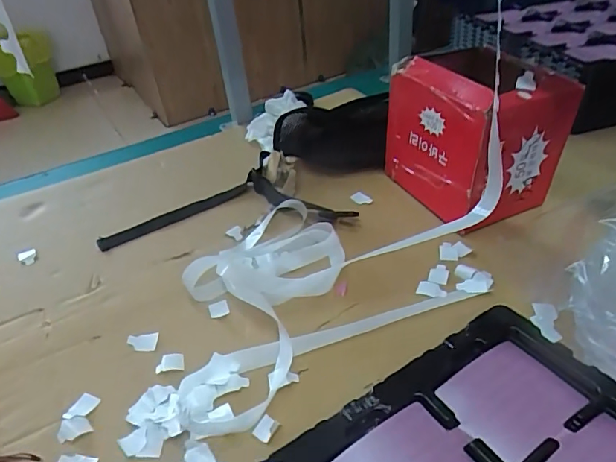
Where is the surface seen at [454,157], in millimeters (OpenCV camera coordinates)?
(150, -75, 480)

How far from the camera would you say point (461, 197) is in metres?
0.483

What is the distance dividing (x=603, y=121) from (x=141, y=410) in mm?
639

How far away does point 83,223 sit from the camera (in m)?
0.575

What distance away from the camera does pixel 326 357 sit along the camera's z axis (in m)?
0.404

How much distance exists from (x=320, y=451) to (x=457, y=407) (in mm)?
104

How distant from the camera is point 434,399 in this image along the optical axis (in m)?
0.346

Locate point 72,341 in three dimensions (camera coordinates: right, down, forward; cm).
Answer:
(-21.6, 10.1, 43.0)

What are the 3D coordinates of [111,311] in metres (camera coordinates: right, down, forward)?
(-0.191, 0.078, 0.454)

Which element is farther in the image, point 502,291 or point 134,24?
point 134,24

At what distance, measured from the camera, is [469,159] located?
455mm

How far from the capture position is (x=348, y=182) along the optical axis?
0.595 metres

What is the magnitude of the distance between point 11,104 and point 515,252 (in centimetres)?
259.0

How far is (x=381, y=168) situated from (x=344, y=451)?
0.377m

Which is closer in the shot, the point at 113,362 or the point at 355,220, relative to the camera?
the point at 113,362

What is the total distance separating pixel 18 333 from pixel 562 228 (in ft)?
1.740

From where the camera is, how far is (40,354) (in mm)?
421

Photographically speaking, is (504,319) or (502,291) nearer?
(504,319)

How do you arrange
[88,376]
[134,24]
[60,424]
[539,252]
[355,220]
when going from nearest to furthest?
[60,424], [88,376], [539,252], [355,220], [134,24]

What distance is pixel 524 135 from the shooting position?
454mm

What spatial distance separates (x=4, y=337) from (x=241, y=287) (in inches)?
8.89

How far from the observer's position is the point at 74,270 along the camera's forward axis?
1.655 ft

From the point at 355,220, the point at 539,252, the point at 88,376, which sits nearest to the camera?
the point at 88,376
